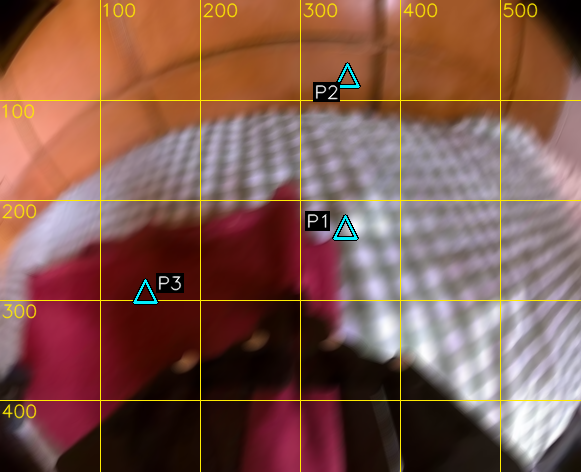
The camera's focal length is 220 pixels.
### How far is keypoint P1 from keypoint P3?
Approximately 17.8 cm

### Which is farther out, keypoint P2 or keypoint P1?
Keypoint P2

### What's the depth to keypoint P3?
Approximately 15.1 cm

